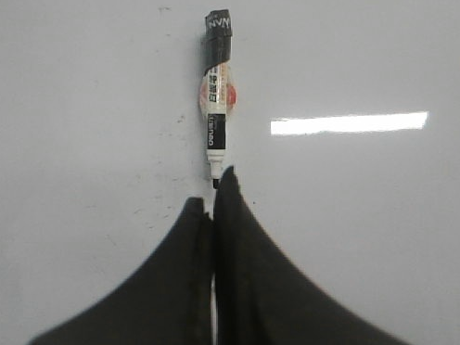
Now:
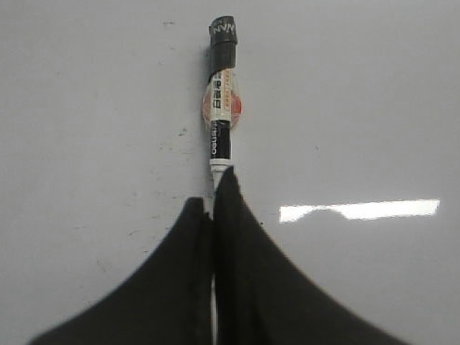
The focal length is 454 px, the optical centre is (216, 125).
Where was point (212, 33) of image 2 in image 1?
[208, 27]
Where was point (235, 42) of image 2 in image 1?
[230, 35]
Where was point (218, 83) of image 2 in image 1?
[214, 77]
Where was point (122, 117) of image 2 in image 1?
[123, 104]
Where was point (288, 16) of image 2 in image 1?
[283, 2]
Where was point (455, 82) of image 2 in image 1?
[438, 72]
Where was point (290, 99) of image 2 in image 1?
[282, 88]
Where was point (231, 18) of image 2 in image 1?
[226, 11]
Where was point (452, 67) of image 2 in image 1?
[436, 57]
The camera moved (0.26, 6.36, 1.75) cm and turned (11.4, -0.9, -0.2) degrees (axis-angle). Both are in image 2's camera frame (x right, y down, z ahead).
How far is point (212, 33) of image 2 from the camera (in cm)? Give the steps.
Same point in image 1: (208, 27)
Lens distortion: small
With the camera's turn undone = (208, 27) rotated by (-11.4, 0.9, 0.2) degrees = (215, 119)
Parallax in y = 119 - 33 = 86 px
Pixels from centre = 119 - 125 = -6 px
Depth = (focal length × move down - pixels from centre × move ahead) / parallax = (454 × 6.36 - (-6) × 1.75) / 86 = (2887.44 - (-10.5)) / 86 = 2897.94 / 86 = 33.7 cm
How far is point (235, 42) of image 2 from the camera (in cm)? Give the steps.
Same point in image 1: (230, 35)
Lens distortion: small
With the camera's turn undone = (230, 35) rotated by (-11.4, 0.9, 0.2) degrees = (237, 127)
Parallax in y = 127 - 42 = 85 px
Pixels from centre = 127 - 125 = 2 px
Depth = (focal length × move down - pixels from centre × move ahead) / parallax = (454 × 6.36 - 2 × 1.75) / 85 = (2887.44 - 3.5) / 85 = 2883.94 / 85 = 33.9 cm
